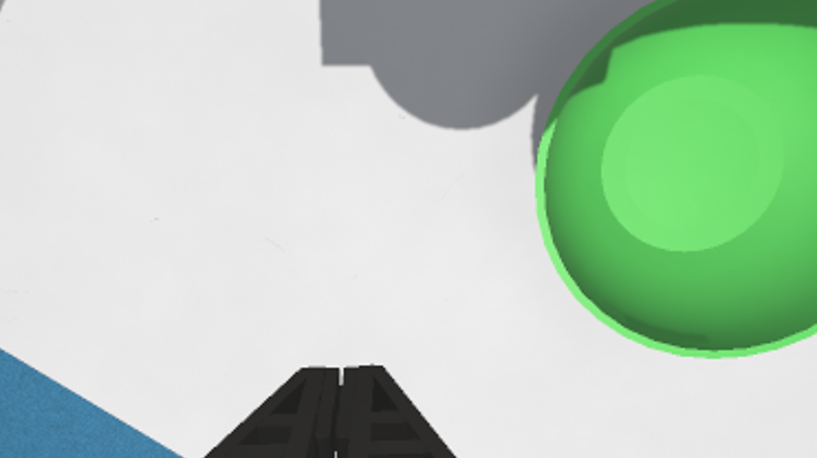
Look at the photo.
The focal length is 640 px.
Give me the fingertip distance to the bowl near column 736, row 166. Approx. 7.7 inches.
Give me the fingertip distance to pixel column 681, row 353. Approx. 6.2 inches.
